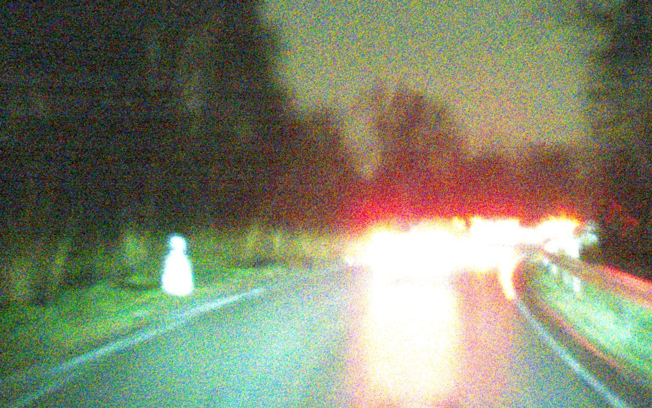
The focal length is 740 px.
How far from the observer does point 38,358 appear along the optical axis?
789 cm

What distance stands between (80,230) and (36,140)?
2185 millimetres

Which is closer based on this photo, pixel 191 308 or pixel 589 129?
pixel 191 308

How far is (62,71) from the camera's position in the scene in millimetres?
14889

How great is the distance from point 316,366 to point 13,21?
36.3 feet

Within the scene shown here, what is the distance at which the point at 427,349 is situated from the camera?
27.9 ft

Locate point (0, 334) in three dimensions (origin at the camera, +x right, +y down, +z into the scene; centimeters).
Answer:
(-420, 161, 987)

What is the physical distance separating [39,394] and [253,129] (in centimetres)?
1618

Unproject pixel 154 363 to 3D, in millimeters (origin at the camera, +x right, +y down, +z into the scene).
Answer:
(-1741, 1544, 7650)

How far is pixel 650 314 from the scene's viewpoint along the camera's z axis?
33.9 ft

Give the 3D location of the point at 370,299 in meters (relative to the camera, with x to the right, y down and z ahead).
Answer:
(0.83, 1.69, 13.68)

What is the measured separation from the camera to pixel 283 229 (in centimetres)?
3464

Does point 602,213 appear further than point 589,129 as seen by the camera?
No

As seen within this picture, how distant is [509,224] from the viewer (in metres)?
37.3

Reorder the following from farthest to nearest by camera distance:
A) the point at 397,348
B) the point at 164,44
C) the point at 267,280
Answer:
the point at 164,44, the point at 267,280, the point at 397,348

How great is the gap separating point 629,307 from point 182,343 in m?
6.08

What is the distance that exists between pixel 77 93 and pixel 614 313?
1057 centimetres

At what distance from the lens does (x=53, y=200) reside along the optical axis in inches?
597

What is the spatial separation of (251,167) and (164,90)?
676 centimetres

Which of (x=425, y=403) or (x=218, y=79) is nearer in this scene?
(x=425, y=403)

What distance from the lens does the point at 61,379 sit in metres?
7.02

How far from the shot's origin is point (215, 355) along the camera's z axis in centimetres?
812

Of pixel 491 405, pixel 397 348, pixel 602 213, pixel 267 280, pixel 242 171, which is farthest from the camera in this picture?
pixel 242 171
